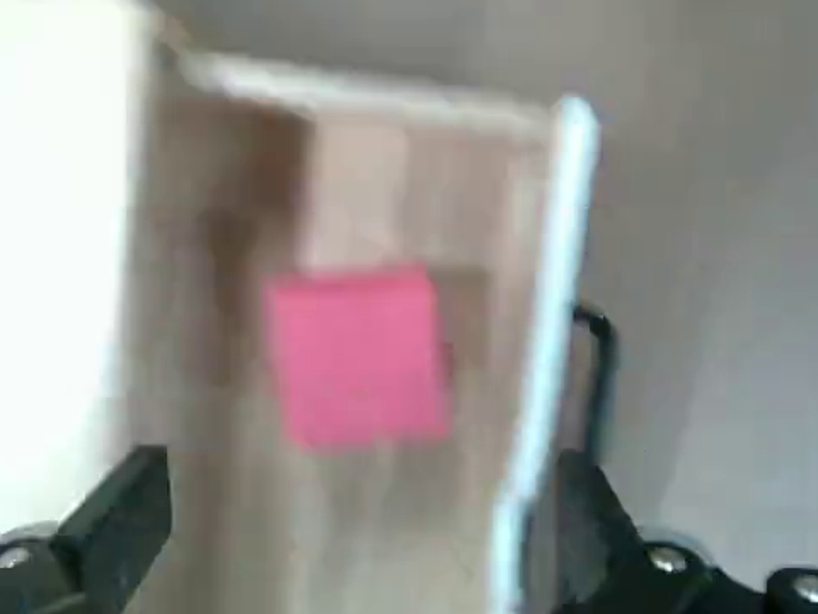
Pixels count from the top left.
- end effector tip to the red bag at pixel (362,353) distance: 11 centimetres
